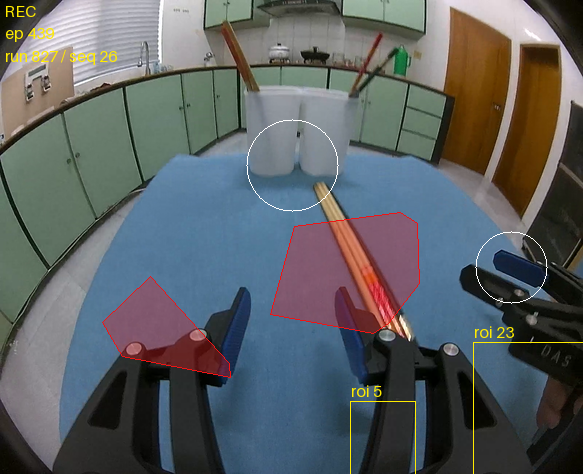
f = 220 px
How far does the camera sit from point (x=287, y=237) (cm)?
21.4
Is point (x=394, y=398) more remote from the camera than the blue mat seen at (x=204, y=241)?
No.
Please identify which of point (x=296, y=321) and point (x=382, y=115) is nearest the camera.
point (x=296, y=321)
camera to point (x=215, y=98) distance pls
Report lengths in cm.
166.6
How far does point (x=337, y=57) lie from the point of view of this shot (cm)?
156.7
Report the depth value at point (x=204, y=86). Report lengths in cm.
145.8
